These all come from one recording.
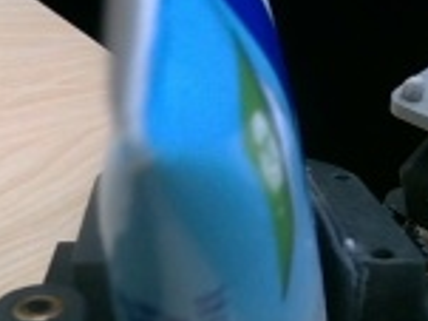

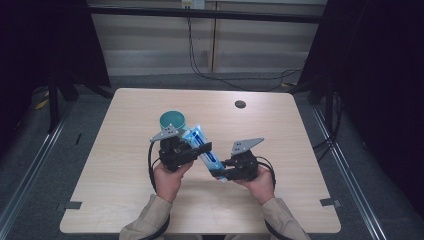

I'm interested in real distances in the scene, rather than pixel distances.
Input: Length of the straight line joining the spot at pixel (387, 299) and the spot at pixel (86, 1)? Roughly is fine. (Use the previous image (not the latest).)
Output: 136 centimeters
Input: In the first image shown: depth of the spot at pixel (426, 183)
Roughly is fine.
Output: 18 centimeters
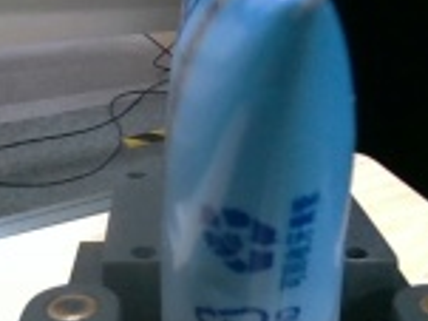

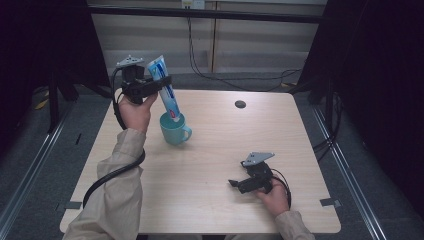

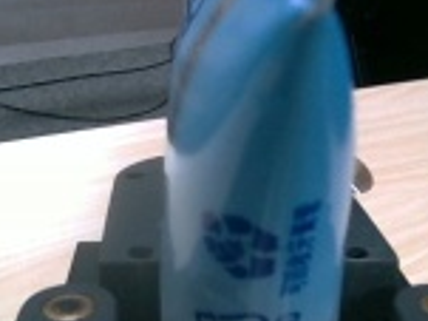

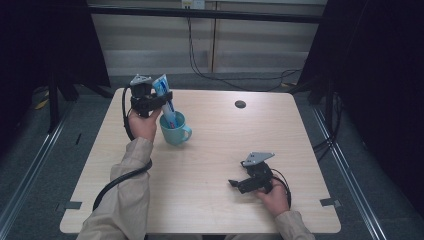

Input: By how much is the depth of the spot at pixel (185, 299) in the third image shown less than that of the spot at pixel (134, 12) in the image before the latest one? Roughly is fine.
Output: 193 centimeters
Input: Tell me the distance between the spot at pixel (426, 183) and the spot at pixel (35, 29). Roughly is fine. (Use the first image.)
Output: 45 centimeters
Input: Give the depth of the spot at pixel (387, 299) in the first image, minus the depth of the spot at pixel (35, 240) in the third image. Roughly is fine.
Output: -38 centimeters
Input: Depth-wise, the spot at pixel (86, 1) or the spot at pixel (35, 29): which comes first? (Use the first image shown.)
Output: The spot at pixel (35, 29)
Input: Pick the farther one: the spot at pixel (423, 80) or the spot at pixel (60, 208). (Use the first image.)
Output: The spot at pixel (60, 208)
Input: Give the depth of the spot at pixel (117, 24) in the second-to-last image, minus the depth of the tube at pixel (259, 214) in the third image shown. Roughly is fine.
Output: 184 centimeters
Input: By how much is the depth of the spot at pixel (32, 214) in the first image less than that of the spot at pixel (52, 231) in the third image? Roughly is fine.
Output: 14 centimeters
